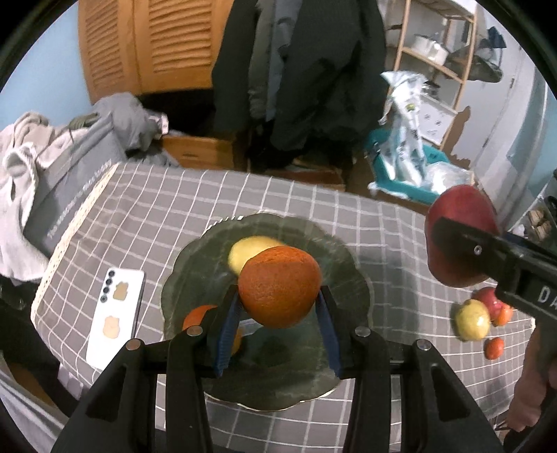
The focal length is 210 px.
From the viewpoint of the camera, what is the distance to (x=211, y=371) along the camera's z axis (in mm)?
60

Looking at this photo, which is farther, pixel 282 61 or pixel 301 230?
pixel 282 61

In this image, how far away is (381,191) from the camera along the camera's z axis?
50.1 cm

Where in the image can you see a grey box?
(70, 194)

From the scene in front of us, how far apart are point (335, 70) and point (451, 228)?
1.579ft

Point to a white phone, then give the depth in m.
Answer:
[116, 307], 0.226 m

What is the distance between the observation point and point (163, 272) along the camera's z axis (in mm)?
286

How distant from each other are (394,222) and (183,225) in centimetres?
36.4

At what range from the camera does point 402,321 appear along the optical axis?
239 mm

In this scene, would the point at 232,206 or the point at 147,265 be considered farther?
the point at 232,206

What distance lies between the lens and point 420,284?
0.28 meters

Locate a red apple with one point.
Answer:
(491,299)

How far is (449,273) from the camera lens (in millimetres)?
106

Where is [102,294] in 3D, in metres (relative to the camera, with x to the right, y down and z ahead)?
(-0.261, 0.089, 0.231)

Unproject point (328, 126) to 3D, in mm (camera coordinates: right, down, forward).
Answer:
(156, -328, 572)

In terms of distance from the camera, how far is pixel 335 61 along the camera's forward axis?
1.174 ft

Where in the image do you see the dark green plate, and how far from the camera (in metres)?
(348,264), 0.262 metres

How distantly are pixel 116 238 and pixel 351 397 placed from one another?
429 millimetres

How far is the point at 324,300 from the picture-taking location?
97mm

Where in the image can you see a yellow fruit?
(249,249)

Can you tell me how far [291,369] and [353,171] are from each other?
0.64 meters

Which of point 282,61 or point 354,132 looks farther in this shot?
point 354,132
